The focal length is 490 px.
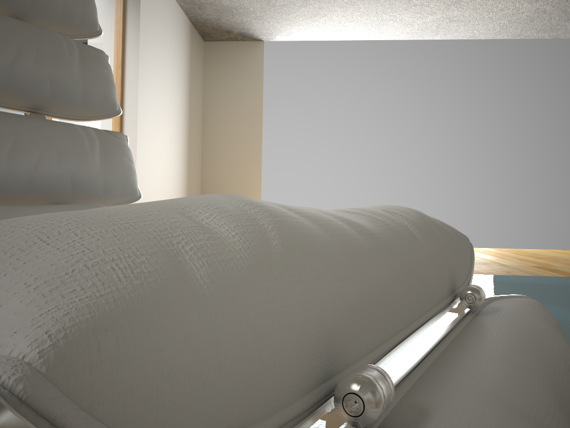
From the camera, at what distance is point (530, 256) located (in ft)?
15.3

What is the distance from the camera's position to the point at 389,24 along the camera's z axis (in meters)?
5.41

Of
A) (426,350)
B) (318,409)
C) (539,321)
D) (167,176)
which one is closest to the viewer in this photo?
(318,409)

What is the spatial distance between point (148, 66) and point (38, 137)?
3734 millimetres

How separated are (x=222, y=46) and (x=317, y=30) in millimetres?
1200

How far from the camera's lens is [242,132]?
5990mm

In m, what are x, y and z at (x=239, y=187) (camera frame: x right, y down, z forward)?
(-0.55, -0.14, 5.97)

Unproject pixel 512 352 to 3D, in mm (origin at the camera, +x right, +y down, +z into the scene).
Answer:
(152, 102, 329)

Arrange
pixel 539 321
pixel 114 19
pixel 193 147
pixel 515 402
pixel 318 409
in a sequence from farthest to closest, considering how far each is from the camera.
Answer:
pixel 193 147
pixel 114 19
pixel 539 321
pixel 515 402
pixel 318 409

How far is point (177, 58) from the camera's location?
4.97 m

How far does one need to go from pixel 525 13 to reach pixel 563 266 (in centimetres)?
273

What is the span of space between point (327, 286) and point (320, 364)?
3 cm

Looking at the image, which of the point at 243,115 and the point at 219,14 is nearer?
the point at 219,14

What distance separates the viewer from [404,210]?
452 mm

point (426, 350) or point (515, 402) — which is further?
point (426, 350)

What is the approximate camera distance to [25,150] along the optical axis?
2.10 feet

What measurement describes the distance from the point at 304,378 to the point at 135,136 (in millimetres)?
3955

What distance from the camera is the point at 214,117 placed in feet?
19.8

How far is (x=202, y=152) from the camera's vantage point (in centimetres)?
602

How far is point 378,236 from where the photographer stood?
1.05 feet

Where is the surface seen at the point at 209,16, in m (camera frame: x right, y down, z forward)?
(-0.81, -1.95, 5.28)

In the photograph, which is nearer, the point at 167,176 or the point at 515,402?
the point at 515,402

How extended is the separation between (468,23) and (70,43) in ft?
17.7
